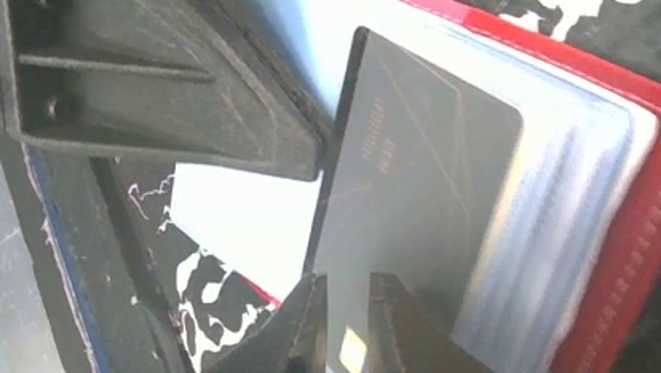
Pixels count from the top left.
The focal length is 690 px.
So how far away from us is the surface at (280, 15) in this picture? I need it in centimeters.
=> 18.6
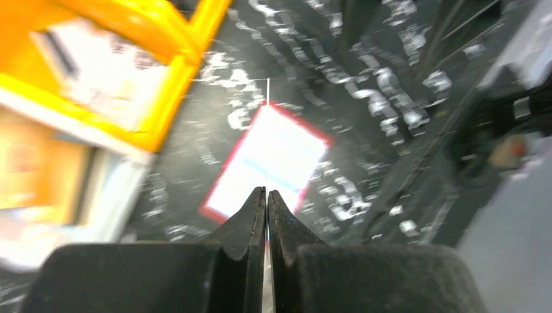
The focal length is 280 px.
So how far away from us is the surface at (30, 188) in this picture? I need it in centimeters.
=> 27.5
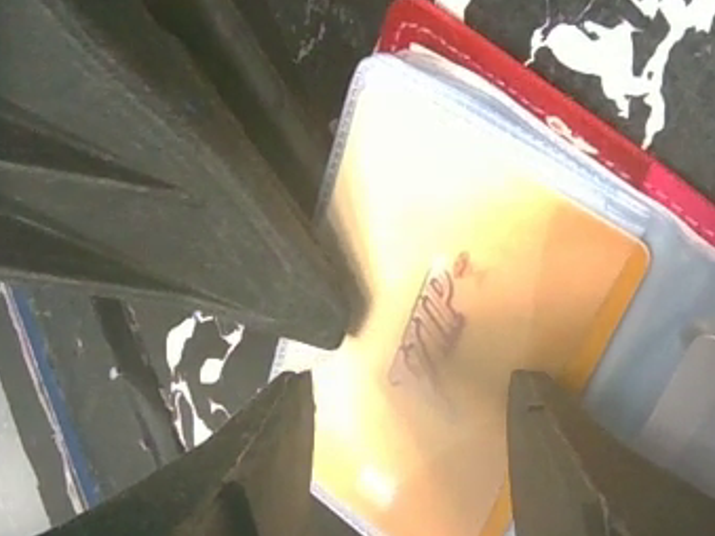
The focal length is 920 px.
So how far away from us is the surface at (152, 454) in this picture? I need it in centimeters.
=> 31.3
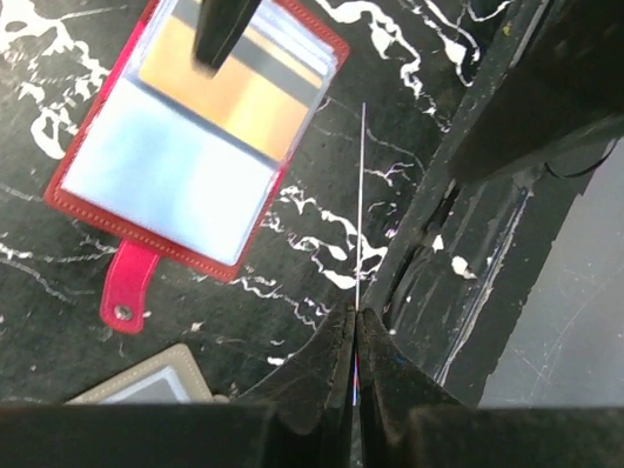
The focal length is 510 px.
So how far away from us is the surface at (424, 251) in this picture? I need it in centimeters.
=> 37.2
